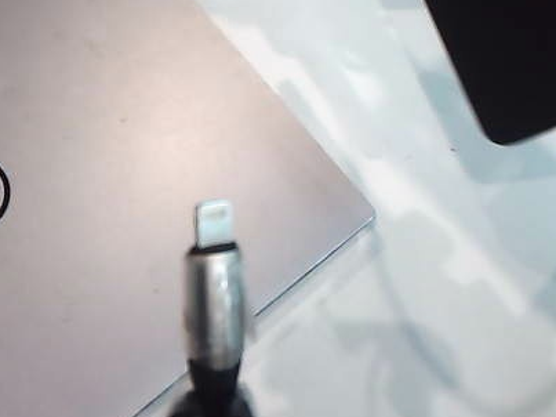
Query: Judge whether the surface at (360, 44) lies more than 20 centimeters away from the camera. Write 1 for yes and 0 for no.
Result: 1
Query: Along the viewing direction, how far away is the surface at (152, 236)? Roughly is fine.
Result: 28 centimeters
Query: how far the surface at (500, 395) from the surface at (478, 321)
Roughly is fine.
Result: 4 centimeters
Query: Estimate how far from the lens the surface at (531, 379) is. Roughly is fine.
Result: 34 centimeters
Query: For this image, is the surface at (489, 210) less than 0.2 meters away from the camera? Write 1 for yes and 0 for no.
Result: 0
